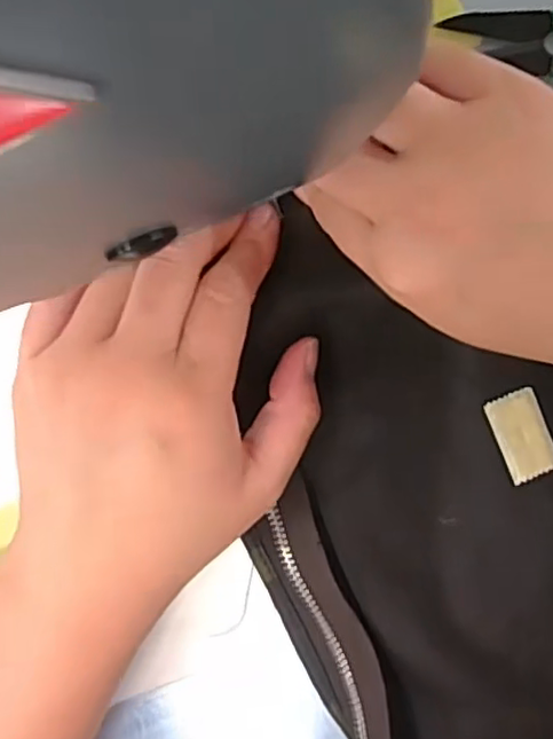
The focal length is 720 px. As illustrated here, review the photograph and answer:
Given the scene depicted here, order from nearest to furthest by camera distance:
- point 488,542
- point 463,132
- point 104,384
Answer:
point 463,132 < point 104,384 < point 488,542

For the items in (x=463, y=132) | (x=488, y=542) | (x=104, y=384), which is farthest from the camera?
(x=488, y=542)

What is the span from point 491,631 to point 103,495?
148mm

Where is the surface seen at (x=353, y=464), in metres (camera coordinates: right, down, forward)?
(0.029, 0.035, 0.261)

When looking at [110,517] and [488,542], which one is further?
[488,542]

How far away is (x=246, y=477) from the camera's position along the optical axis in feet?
0.776

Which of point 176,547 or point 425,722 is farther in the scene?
point 425,722

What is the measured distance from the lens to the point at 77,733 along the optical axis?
0.819 ft

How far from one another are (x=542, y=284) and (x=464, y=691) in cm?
16.0

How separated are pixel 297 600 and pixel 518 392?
0.113m

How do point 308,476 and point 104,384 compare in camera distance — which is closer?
point 104,384

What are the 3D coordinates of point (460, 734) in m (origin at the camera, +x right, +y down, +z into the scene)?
(0.070, 0.140, 0.261)

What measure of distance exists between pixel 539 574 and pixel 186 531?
0.129 m

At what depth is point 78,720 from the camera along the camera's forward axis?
0.246m

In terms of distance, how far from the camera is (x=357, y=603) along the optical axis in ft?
0.849

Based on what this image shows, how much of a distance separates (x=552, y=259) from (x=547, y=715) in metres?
0.175

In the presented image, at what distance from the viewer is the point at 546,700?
0.257 meters

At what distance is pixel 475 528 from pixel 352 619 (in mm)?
56

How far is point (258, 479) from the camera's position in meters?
0.238

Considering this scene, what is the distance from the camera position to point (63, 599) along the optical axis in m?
0.228

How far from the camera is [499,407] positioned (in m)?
0.250

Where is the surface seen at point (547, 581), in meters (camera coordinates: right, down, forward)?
(0.099, 0.078, 0.251)

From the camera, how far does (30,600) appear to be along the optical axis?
9.17 inches
